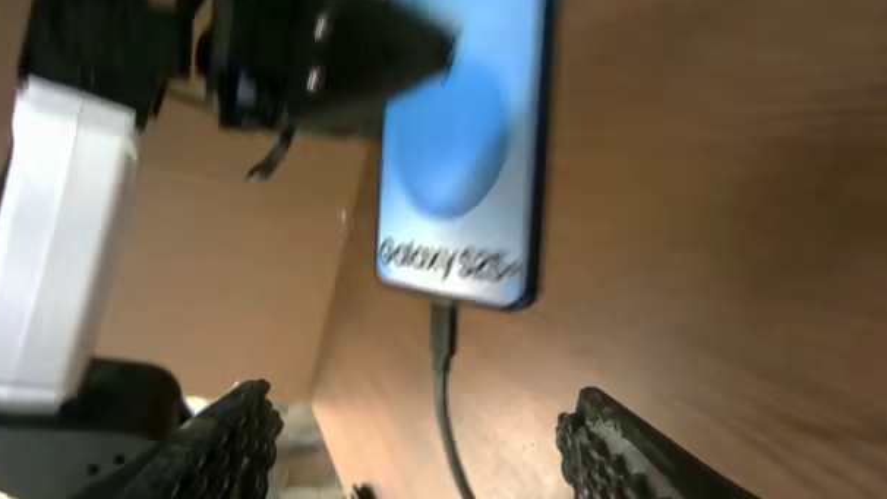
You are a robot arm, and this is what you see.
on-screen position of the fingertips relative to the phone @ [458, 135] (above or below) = below
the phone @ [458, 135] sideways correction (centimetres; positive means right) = 1.1
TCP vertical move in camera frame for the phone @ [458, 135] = up
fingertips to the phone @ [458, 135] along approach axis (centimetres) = 8.8
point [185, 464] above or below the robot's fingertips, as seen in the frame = below
